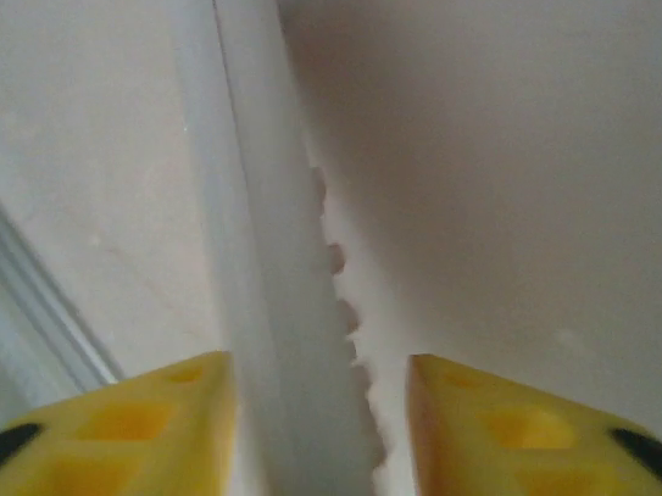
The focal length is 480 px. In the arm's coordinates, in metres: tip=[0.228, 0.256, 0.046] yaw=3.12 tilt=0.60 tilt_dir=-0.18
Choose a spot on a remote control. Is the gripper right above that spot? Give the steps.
Remote control: pixel (259, 277)
Spot straight below the gripper: (396, 299)
Error right in the picture ≈ -0.007 m
Error up in the picture ≈ 0.025 m
Picture right, in the arm's axes = (cos(yaw), sin(yaw)) = (cos(3.12), sin(3.12)) = (-1.000, 0.022)
Picture up, in the arm's axes = (-sin(yaw), cos(yaw)) = (-0.022, -1.000)
Move = error right × picture right + error up × picture up = -0.007 × (-1.000, 0.022) + 0.025 × (-0.022, -1.000) = (0.006, -0.025) m
New position = tip + move = (0.228, 0.256) + (0.006, -0.025) = (0.234, 0.231) m
Distance to move = √(0.006² + (-0.025)²) = 0.026 m
Lined up (within 0.02 m)? 0.026 ≥ 0.02, so no
